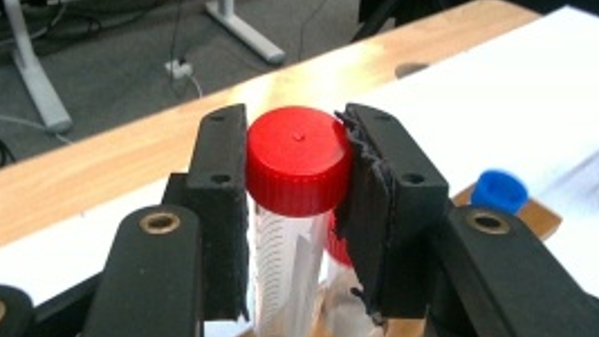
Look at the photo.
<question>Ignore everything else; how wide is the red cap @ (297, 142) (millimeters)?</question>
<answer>Roughly 17 mm.</answer>
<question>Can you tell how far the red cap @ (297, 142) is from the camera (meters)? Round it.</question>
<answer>Estimated at 0.09 m.</answer>
